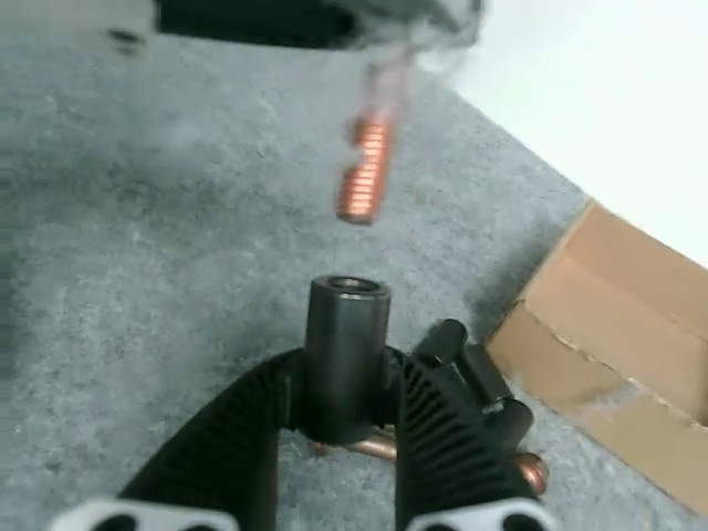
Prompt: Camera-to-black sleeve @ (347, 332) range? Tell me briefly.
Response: 11.0 cm from the camera.

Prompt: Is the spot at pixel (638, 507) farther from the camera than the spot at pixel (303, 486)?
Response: yes

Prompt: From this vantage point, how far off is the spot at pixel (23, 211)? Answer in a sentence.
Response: I'd say 27.5 cm.

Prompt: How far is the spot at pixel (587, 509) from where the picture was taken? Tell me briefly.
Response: Depth: 24.1 cm.

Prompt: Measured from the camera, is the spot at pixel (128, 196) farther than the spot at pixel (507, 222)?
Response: no

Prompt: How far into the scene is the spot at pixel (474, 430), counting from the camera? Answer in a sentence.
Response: I'd estimate 9.3 cm.

